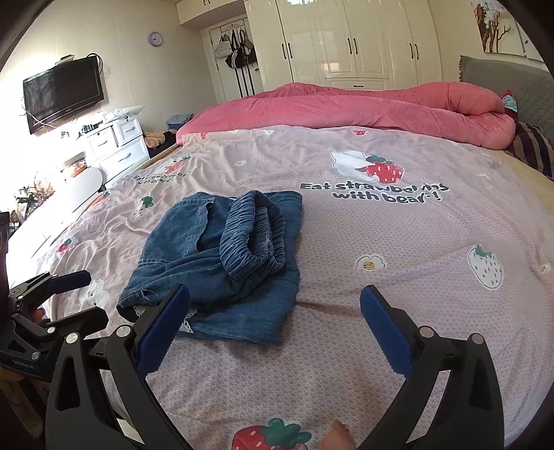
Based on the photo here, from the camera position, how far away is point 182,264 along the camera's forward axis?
178 mm

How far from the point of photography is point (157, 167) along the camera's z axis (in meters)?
0.667

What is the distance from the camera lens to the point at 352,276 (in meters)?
0.193

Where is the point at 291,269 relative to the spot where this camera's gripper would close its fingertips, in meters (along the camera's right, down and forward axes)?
(0.015, 0.004, 0.075)

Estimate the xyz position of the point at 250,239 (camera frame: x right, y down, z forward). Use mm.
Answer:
(-23, 10, 196)

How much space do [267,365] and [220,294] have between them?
0.231 feet

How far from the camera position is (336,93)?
1.170m

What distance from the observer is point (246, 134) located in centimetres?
67.9

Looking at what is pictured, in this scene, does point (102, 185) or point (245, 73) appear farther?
point (245, 73)

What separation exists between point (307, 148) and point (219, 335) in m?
0.456

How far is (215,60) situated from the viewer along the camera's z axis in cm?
255.9

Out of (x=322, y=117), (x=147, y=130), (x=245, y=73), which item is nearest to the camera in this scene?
(x=322, y=117)

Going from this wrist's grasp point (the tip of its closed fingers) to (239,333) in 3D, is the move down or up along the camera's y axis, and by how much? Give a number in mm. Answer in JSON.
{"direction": "down", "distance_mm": 41}

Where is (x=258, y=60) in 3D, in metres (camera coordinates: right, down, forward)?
(-0.205, -2.143, 2.081)

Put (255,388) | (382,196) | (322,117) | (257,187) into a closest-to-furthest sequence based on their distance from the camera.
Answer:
(255,388) < (382,196) < (257,187) < (322,117)

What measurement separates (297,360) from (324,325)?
0.124ft

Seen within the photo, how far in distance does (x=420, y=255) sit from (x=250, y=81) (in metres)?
3.515

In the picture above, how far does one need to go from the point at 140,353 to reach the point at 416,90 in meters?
1.252

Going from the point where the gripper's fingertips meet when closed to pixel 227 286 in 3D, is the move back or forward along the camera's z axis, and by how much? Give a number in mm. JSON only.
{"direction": "forward", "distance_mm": 45}

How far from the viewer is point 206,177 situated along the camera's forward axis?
1.537 feet

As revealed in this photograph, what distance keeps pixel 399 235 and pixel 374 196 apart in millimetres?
96

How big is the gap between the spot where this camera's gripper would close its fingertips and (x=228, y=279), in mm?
65

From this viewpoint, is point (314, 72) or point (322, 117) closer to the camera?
point (322, 117)

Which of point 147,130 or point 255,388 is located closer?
point 255,388

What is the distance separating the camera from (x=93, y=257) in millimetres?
280

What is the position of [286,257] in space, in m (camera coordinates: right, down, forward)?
(0.012, 0.029, 0.213)

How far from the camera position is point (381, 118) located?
0.556m
